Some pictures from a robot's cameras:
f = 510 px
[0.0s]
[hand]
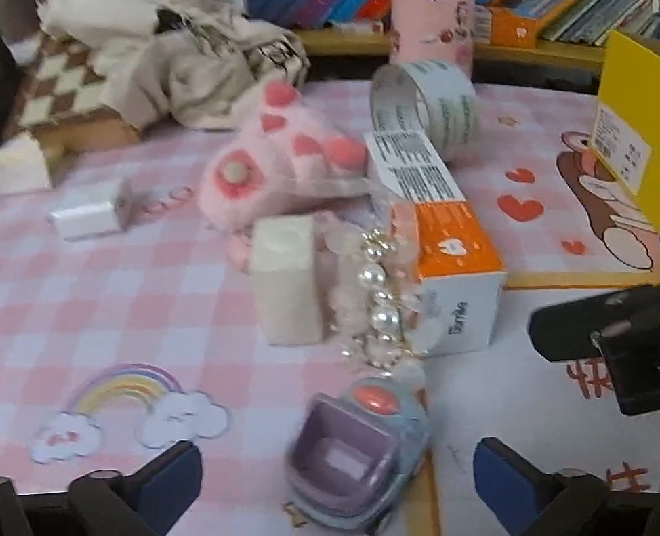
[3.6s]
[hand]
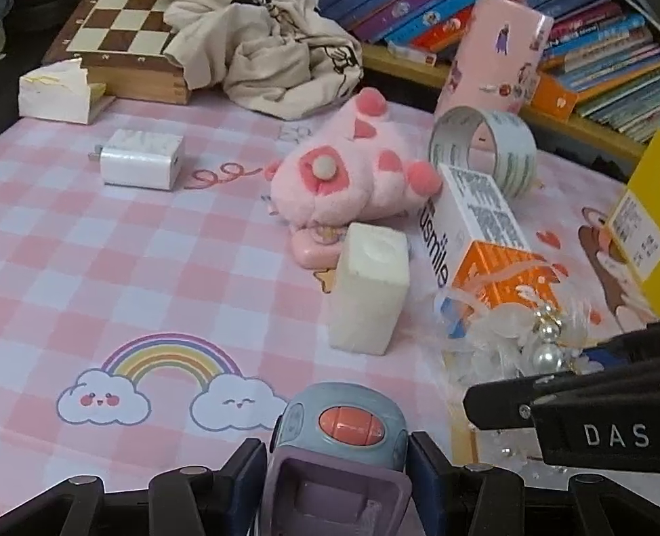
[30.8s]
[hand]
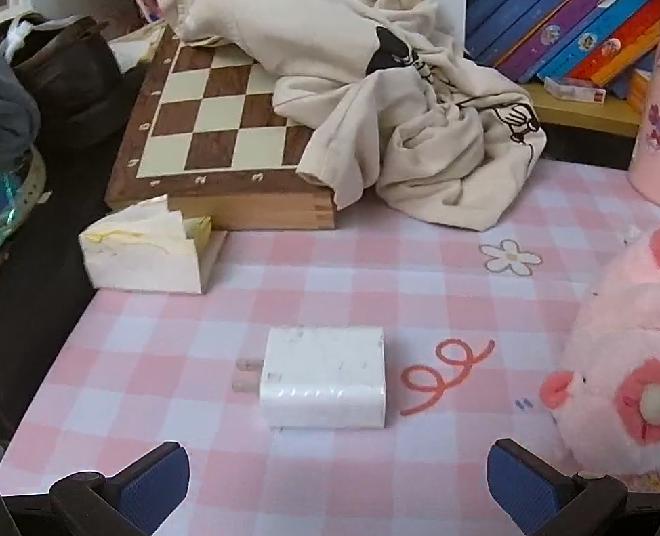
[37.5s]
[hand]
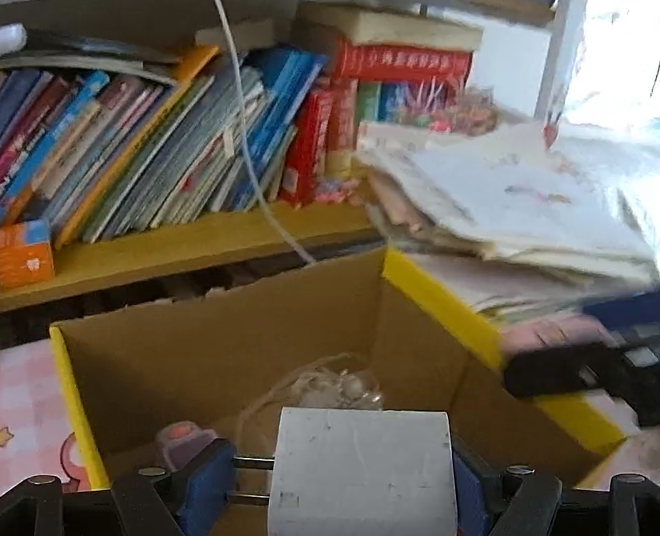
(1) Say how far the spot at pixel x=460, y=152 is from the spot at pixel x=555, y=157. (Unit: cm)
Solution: roughly 15.7 cm
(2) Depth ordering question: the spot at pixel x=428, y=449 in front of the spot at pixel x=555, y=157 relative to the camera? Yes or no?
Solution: yes
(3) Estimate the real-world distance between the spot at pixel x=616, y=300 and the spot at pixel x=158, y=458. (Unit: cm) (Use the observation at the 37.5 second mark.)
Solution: roughly 27.2 cm
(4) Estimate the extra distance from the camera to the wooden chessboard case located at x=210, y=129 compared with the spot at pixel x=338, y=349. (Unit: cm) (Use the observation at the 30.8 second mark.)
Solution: roughly 10.5 cm
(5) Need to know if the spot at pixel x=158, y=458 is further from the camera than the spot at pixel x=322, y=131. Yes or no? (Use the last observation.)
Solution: no
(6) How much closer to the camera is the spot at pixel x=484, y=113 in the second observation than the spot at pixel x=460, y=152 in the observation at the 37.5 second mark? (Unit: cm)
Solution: 23.1 cm
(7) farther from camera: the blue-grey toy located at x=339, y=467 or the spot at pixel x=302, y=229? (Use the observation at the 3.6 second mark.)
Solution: the spot at pixel x=302, y=229
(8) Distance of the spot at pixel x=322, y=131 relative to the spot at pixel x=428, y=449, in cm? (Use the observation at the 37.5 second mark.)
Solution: roughly 47.3 cm
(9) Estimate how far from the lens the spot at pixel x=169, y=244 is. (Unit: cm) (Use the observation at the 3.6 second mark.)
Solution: roughly 29.0 cm
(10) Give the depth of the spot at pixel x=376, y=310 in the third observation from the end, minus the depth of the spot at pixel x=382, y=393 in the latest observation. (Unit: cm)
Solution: -13.2 cm
